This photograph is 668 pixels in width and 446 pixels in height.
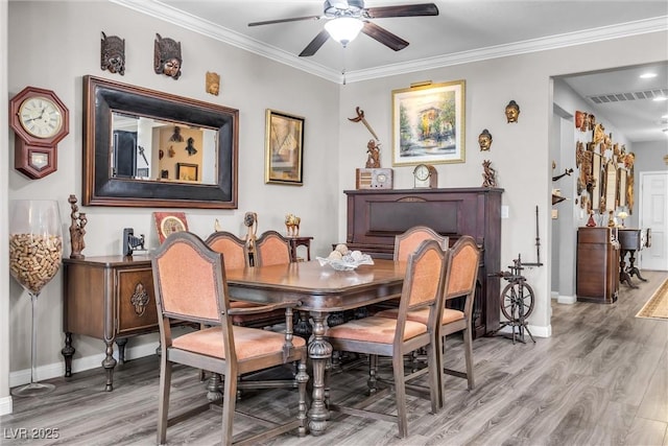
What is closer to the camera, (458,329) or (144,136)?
(458,329)

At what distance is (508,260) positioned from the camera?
17.2 ft

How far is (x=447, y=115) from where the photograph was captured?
556cm

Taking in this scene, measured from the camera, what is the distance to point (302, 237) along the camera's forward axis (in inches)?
211

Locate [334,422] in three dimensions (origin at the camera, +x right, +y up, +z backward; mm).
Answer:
(3, -1041, -2852)

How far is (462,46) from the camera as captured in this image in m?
5.18

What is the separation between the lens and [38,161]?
3430 mm

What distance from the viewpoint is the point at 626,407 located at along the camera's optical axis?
313 centimetres

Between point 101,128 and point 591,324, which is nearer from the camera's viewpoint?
point 101,128

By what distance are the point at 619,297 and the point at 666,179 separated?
4.97m

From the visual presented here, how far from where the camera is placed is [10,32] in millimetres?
3373

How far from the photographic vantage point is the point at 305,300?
262cm

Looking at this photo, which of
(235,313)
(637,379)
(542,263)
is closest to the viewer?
(235,313)

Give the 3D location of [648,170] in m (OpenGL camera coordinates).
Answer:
(6.52, 1.08, -11.31)

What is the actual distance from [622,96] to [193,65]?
18.3ft

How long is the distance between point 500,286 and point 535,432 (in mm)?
2498

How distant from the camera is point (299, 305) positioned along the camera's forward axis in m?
2.62

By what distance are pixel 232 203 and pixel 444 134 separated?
2280 millimetres

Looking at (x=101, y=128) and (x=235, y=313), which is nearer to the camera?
(x=235, y=313)

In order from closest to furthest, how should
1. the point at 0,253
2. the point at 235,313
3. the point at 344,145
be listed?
the point at 235,313 → the point at 0,253 → the point at 344,145

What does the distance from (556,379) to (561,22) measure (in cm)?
289

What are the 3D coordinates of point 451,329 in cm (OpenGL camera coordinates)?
(71, -64, -328)

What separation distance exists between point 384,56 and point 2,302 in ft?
13.4
